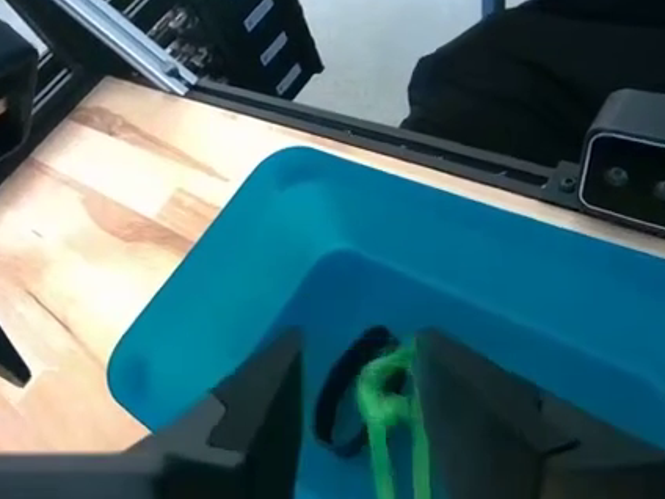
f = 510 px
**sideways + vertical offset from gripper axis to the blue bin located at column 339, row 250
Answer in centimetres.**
Right by 0.2 centimeters, then down by 3.0 centimeters

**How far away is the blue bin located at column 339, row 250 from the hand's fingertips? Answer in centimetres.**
Around 15.7 centimeters

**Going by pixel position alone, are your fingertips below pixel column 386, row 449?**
No

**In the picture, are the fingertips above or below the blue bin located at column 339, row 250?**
Below

